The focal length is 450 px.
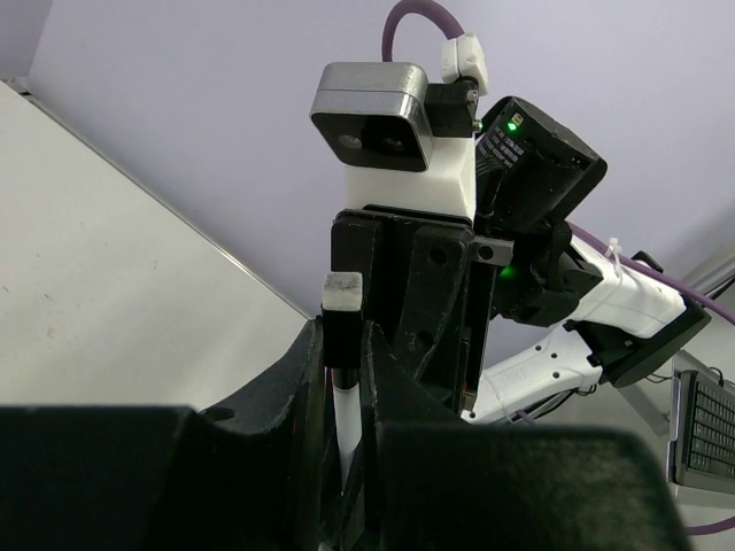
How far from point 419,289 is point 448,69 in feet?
0.278

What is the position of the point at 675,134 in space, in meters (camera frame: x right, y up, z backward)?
(0.437, 0.203, -0.627)

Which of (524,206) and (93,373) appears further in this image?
(93,373)

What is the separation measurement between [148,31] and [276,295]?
44.5 centimetres

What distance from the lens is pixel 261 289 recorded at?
0.742 meters

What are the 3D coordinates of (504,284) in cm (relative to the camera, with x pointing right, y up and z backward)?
(9.2, -0.4, -29.7)

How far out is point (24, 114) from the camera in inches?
25.64

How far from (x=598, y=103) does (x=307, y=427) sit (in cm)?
69.0

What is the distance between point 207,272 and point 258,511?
0.661 m

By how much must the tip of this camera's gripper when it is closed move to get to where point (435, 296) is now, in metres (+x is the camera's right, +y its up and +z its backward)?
(0.033, 0.011, -0.027)

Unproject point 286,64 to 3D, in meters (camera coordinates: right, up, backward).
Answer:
(-0.116, 0.314, -0.656)

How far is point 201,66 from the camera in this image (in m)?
0.675

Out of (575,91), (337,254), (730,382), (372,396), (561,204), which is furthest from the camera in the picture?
(730,382)

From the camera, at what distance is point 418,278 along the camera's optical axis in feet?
0.585

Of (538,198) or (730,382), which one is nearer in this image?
(538,198)

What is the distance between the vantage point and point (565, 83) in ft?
2.031

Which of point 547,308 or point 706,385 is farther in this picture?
point 706,385

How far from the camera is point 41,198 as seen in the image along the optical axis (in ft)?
1.864

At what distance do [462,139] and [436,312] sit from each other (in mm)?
71

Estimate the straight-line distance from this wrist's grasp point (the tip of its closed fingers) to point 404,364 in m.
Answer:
0.040

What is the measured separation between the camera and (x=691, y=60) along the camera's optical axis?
1.925 feet

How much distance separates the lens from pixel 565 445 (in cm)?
3.4

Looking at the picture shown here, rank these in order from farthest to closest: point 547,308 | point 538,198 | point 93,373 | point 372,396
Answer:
point 93,373
point 547,308
point 538,198
point 372,396

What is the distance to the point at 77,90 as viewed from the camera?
2.359 feet

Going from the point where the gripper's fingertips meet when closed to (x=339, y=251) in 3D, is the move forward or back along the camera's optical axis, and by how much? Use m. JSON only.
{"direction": "forward", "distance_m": 0.042}

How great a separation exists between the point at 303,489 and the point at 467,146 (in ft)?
0.473

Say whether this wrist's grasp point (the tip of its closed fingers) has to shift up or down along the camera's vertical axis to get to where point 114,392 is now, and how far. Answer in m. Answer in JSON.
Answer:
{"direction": "down", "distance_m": 0.099}
